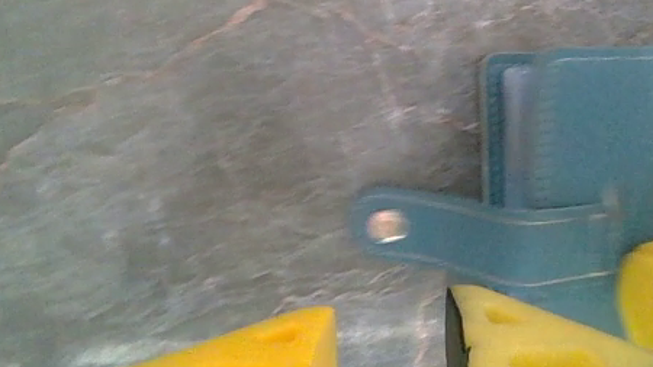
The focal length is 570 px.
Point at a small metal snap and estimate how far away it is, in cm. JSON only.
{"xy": [388, 224], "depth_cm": 16.7}
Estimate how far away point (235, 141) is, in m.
0.160
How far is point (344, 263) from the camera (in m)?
0.169
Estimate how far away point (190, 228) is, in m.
0.158
